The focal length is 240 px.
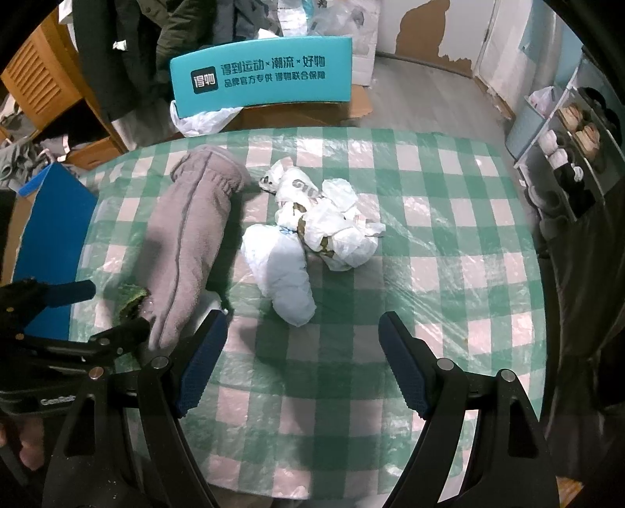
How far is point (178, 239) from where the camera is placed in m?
0.177

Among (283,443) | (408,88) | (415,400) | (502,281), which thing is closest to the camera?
(415,400)

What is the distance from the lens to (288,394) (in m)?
0.184

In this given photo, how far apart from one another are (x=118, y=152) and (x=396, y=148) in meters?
0.919

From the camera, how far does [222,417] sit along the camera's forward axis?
17.3 cm

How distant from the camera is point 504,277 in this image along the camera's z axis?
0.195 meters

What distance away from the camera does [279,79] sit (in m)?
0.352

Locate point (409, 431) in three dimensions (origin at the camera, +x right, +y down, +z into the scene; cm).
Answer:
(9.5, 16.0, 15.6)

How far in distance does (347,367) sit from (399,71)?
1432 millimetres

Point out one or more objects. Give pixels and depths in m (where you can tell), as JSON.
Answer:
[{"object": "blue board", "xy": [55, 234]}, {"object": "table", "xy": [429, 273], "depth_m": 0.217}, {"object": "long grey fleece garment", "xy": [188, 234], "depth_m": 0.177}]

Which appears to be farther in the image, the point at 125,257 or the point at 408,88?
the point at 408,88

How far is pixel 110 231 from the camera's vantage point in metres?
0.241

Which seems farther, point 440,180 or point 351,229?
point 440,180

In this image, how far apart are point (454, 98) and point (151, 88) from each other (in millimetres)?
1330

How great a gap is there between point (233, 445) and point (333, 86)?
53.2cm

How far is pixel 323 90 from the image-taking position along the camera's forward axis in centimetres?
36.9

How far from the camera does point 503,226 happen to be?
211 millimetres

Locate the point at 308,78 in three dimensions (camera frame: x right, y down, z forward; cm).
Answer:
(0.9, -31.3, 35.1)
